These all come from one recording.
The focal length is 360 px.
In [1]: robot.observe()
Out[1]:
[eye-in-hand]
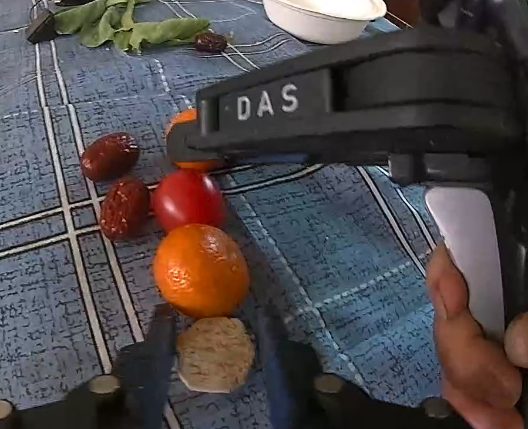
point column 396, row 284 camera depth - 166 mm
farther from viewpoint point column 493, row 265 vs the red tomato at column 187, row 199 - The red tomato at column 187, row 199
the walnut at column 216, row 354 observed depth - 109 mm
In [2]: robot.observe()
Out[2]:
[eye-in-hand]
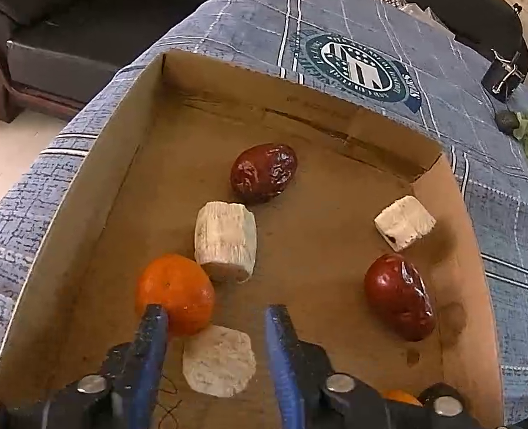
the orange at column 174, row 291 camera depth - 125 mm
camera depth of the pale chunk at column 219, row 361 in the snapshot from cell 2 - 124 mm
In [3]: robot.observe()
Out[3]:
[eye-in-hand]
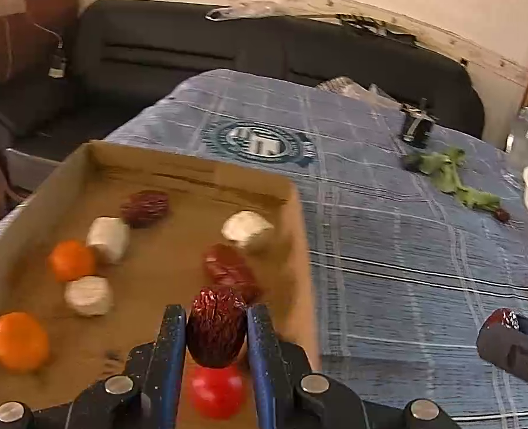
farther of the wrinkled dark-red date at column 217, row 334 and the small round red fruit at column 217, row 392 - The small round red fruit
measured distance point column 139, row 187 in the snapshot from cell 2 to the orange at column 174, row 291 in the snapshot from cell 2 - 74 mm
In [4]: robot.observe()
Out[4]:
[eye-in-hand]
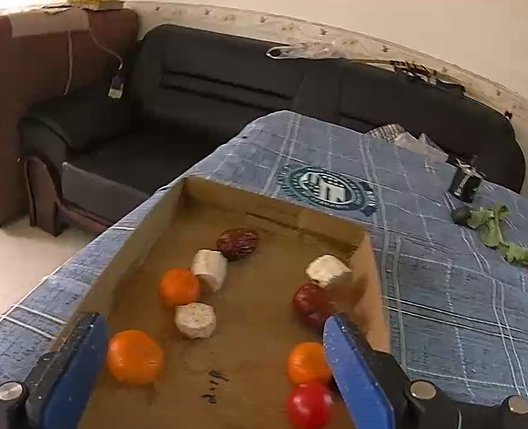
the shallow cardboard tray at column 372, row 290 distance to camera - 305 mm
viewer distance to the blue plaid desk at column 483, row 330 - 330 mm
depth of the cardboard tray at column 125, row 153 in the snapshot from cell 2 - 173 mm
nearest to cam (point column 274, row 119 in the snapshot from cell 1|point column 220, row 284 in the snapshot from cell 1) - Point column 274, row 119 in the snapshot from cell 1
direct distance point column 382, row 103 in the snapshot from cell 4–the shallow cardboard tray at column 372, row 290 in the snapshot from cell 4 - 1255 mm
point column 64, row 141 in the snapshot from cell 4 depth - 1177 mm
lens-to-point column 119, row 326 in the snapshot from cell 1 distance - 123 mm
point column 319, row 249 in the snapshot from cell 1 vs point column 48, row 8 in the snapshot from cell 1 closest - Point column 319, row 249 in the snapshot from cell 1
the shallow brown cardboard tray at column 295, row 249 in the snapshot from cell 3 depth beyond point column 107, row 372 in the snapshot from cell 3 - 97 mm
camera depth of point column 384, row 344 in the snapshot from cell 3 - 251 mm
